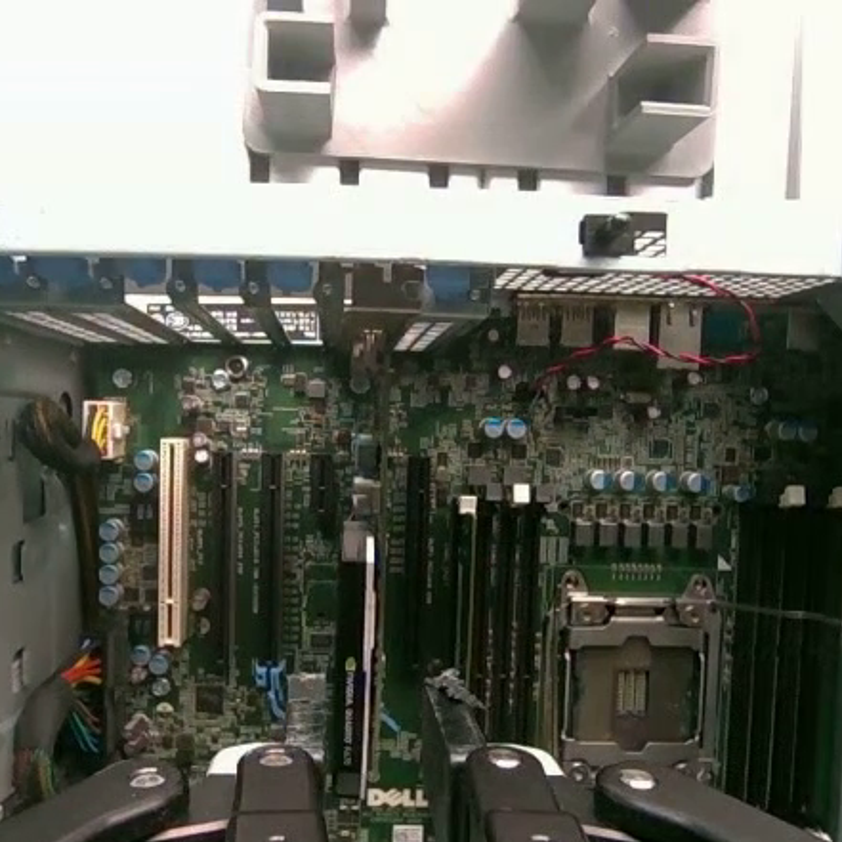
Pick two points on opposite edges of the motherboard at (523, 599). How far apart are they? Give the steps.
Real size: about 27.6 cm
Endpoints: (110, 616), (753, 591)
Apparent size = sqrt((753 - 110)^2 + (616 - 591)^2) = 643 px
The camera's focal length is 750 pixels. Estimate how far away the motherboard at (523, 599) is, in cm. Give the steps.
Depth = focal length * real size / apparent size = 750 * 27.6 / 643 = 32.2 cm
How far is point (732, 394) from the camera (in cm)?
31.9
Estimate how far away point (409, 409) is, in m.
0.319
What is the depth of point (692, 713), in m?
0.324
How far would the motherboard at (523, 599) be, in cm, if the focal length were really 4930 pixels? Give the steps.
Depth = focal length * real size / apparent size = 4930 * 27.6 / 643 = 211.6 cm
